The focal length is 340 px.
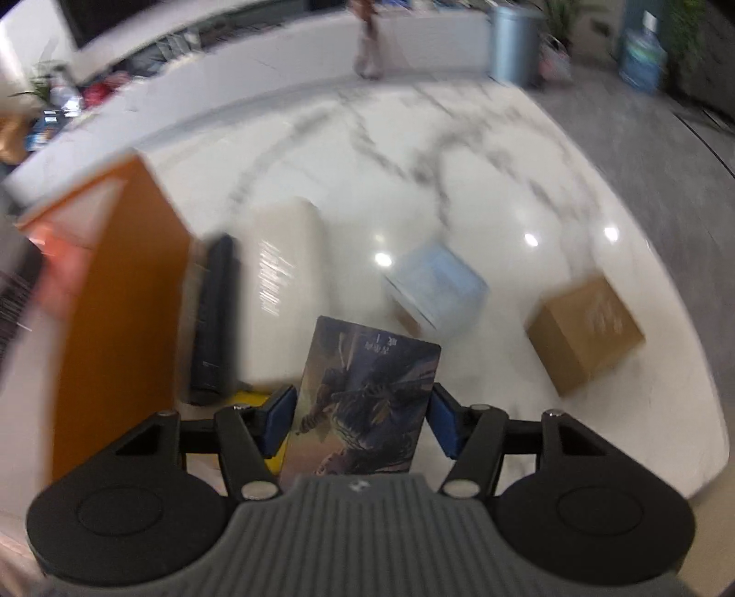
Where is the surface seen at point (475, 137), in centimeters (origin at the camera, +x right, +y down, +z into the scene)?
(12.7, -19.2, 33.7)

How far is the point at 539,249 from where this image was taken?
0.826 feet

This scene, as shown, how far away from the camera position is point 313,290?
0.227 metres

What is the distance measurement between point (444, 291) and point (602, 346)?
0.102 m

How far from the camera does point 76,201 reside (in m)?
0.222

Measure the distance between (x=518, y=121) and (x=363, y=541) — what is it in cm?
45.7

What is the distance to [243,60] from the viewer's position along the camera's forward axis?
3.791 feet

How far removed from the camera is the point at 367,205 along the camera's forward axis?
296 millimetres

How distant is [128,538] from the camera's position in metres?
0.037

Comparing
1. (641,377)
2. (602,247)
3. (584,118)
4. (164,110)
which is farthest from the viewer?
(164,110)

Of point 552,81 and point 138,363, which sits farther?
point 552,81

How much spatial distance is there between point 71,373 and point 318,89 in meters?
1.518

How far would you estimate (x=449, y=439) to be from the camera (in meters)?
0.100

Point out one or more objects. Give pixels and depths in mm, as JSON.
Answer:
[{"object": "long cream box", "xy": [287, 271], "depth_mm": 236}, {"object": "orange box", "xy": [120, 312], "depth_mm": 171}, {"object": "light-blue box", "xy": [437, 285], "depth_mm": 198}, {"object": "brown cardboard box", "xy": [586, 333], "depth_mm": 169}, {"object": "dark illustrated book", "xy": [363, 413], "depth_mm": 123}, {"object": "marble table", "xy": [460, 152], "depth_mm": 325}]

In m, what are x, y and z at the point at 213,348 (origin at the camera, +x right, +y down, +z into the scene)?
(-0.096, 0.025, 0.207)

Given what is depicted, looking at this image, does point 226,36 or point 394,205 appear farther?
point 226,36

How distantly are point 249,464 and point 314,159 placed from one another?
34.1 centimetres

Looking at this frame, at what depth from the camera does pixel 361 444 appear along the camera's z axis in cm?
12.0
